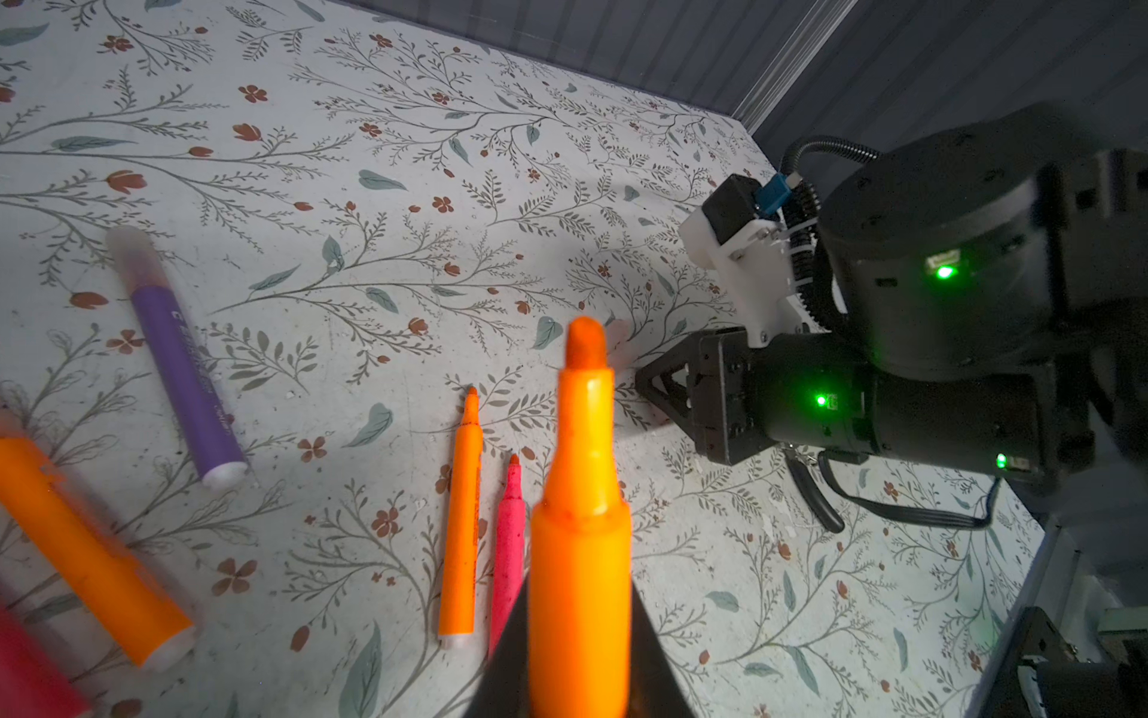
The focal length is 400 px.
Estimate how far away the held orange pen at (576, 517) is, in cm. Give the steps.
True span ~ 1.5 cm
Endpoints: (533, 516), (631, 519)
Span in pixels = sqrt((631 - 533)**2 + (519 - 516)**2) = 98 px
Distance from the camera = focal length * true span / span in pixels = 400 * 1.5 / 98 = 6.1 cm
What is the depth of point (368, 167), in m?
0.295
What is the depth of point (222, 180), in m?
0.241
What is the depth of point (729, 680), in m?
0.233
